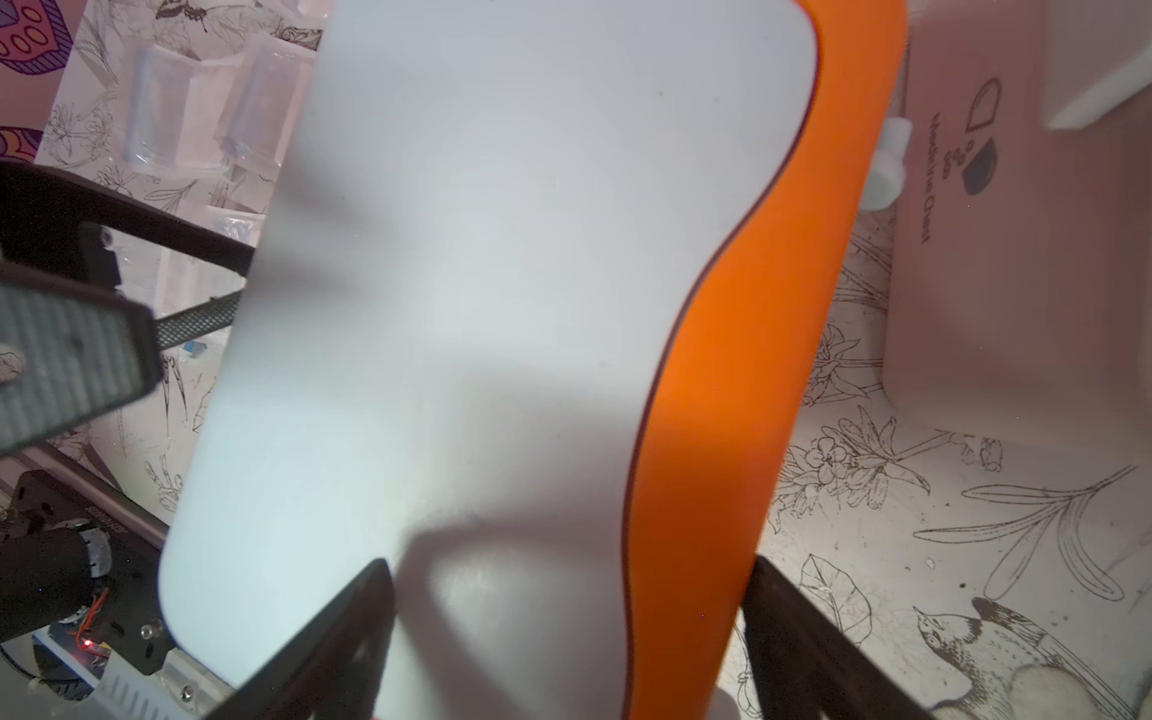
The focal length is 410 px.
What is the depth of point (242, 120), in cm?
31.1
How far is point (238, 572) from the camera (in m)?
0.109
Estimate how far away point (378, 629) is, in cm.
8.8
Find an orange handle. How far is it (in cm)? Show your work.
Pixel: (765, 375)
Opposite edges: (674, 333), (809, 373)
Size in the image = sqrt((809 - 674)^2 + (373 - 333)^2) = 141 px
Physical size: about 2.8 cm
Depth = focal length * physical size / size in the image = 410 * 2.8 / 141 = 8.1 cm
